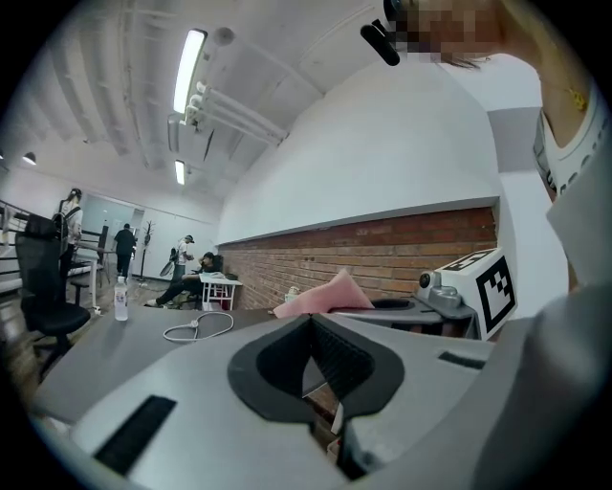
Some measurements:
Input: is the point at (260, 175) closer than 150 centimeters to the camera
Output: Nope
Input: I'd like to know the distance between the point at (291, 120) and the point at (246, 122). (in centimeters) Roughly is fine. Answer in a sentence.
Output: The distance of the point at (291, 120) from the point at (246, 122) is about 68 centimeters.
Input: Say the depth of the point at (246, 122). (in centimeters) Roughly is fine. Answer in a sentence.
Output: The range from the camera to the point at (246, 122) is 147 centimeters.
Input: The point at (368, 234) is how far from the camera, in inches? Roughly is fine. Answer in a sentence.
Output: The point at (368, 234) is at a depth of 33 inches.
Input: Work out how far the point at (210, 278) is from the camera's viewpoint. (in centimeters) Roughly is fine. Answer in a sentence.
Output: The estimated depth of the point at (210, 278) from the camera is 203 centimeters.
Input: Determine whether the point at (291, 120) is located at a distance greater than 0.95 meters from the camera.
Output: Yep
